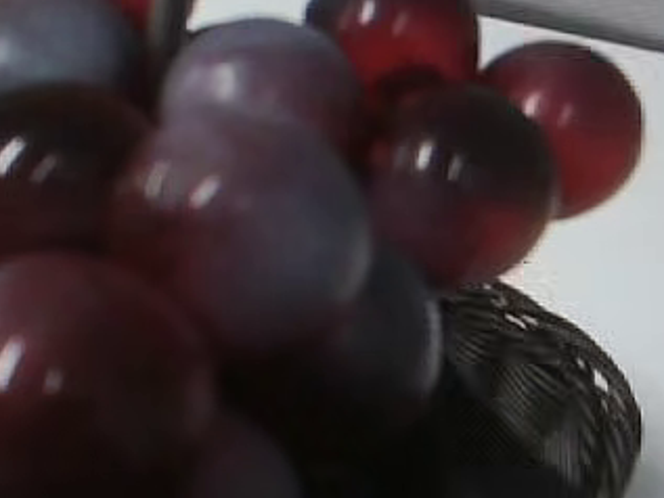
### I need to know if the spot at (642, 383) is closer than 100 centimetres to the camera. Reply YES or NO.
YES.

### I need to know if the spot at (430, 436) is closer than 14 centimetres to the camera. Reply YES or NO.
YES.

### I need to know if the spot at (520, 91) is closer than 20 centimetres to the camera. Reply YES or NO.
YES.

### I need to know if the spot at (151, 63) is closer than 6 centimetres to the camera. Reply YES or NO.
NO.

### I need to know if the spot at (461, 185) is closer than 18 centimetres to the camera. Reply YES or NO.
YES.

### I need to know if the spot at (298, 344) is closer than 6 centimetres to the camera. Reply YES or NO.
NO.

